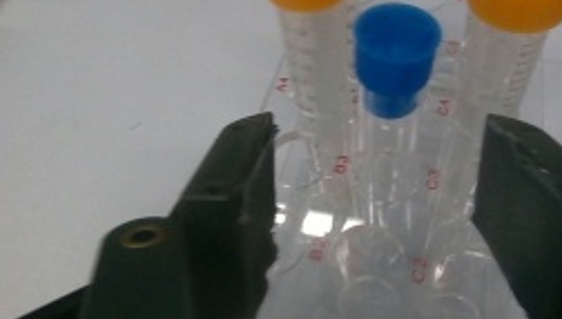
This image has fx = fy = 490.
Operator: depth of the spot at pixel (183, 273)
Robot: Approx. 0.064 meters.
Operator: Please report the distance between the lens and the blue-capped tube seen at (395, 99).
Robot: Approx. 0.094 meters.
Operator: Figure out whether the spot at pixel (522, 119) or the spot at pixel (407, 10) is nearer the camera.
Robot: The spot at pixel (407, 10).
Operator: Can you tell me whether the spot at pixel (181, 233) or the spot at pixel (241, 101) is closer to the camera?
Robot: The spot at pixel (181, 233).
